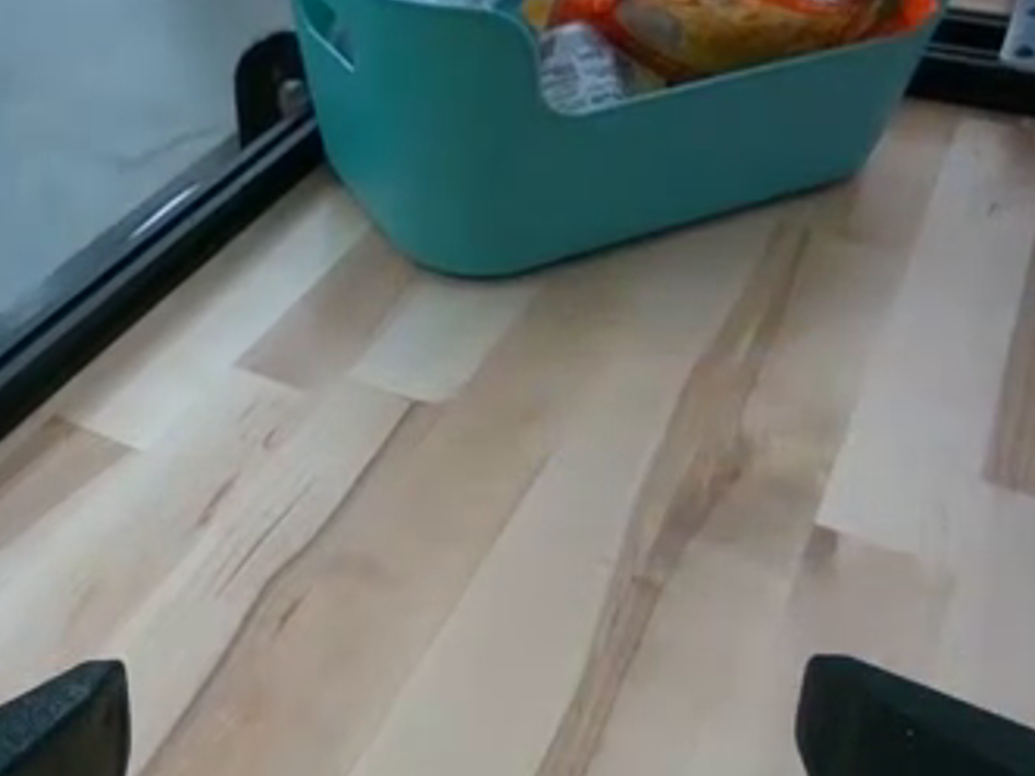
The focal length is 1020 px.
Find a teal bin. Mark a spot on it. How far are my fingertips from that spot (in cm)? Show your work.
Where the fingertips would meet: at (468, 700), depth: about 11.0 cm
Teal bin: at (501, 186), depth: about 38.3 cm
Forward = object depth - fingertip depth = 38.3 - 11.0 = 27.3 cm
Right of the fingertips: about 3.8 cm
Down from the fingertips: about -14.6 cm
Distance = sqrt(forward^2 + right^2 + down^2) = sqrt(27.3^2 + 3.8^2 + (-14.6)^2) = 31.2 cm
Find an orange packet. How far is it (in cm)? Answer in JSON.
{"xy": [711, 10], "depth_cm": 37.9}
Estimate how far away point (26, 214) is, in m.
2.203
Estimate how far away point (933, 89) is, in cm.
51.6
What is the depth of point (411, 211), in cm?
40.8
